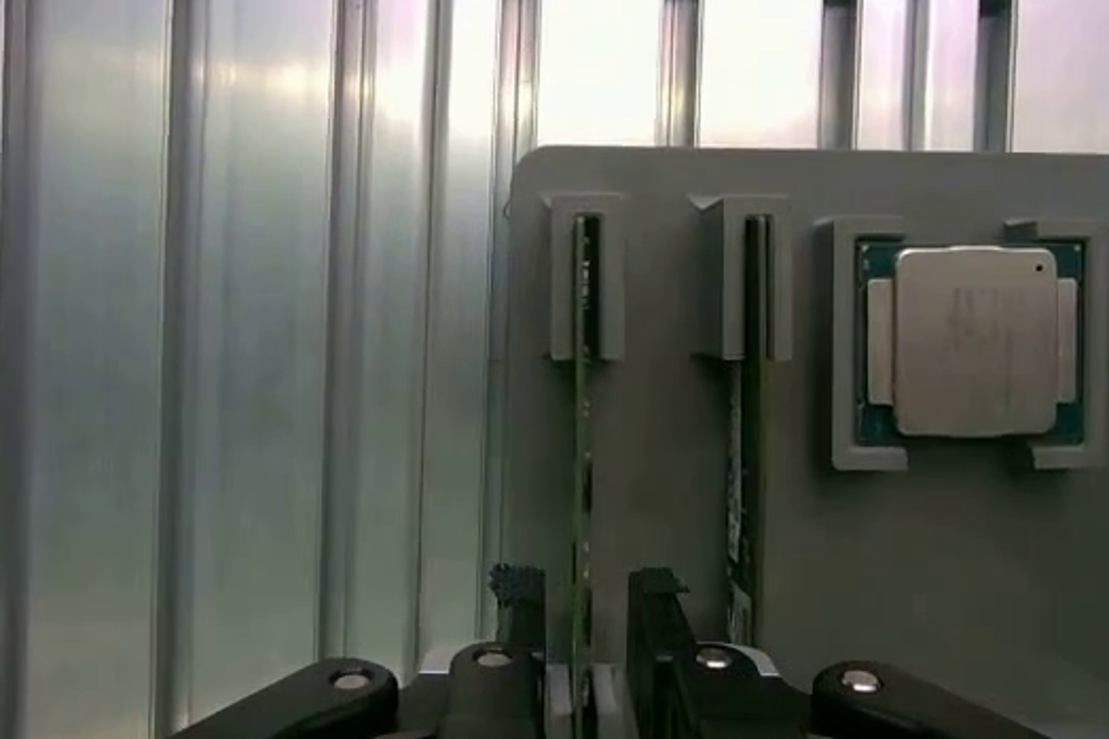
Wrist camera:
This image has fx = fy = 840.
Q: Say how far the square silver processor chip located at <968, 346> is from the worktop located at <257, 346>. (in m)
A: about 0.167 m
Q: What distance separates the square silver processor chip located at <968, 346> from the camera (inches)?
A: about 7.4 in
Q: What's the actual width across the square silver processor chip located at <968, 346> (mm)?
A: about 38 mm
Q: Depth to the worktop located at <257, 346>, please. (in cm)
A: about 20.3 cm
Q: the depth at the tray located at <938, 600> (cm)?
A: about 20.2 cm
